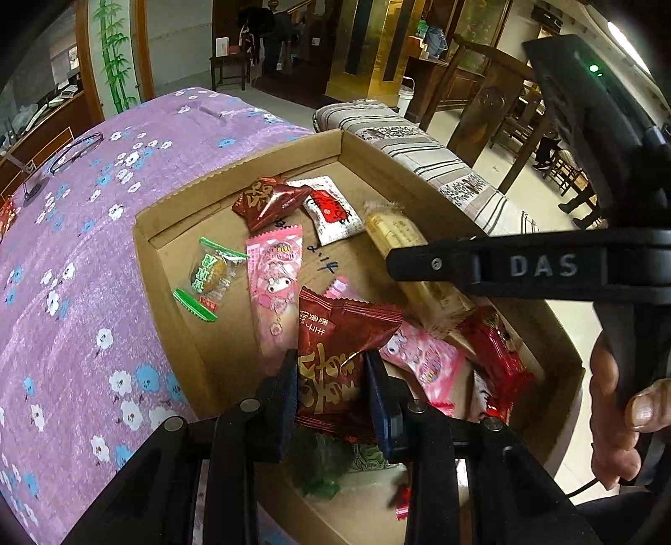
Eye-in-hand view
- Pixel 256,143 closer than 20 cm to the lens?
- no
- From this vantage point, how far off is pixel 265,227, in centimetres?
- 18.9 cm
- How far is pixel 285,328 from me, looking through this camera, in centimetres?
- 13.6 cm
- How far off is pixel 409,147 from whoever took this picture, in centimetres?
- 58.9 cm
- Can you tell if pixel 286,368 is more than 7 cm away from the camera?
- yes
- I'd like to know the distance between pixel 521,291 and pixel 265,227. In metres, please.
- 0.174 m
